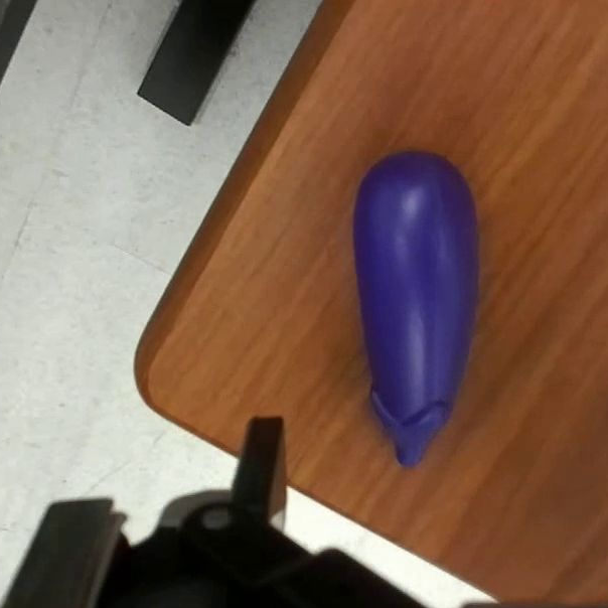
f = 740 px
[request] Give me a length estimate for the purple eggplant toy.
(a) 335 millimetres
(b) 85 millimetres
(c) 169 millimetres
[reply] b
[request] So how far away from us is the purple eggplant toy in this picture?
(a) 190 millimetres
(b) 106 millimetres
[reply] a
[request] How much is the width of the purple eggplant toy?
(a) 32 millimetres
(b) 70 millimetres
[reply] a
